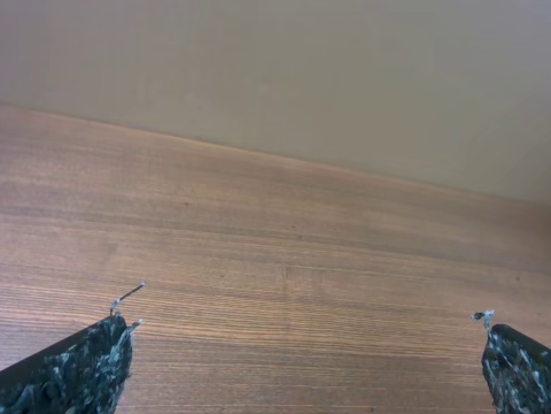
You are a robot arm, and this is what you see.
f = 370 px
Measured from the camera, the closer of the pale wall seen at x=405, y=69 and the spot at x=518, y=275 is the spot at x=518, y=275.
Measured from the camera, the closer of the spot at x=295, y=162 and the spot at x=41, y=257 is the spot at x=41, y=257.
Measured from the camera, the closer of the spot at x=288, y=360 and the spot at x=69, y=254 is the spot at x=288, y=360.
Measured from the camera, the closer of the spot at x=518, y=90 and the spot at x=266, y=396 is the spot at x=266, y=396.
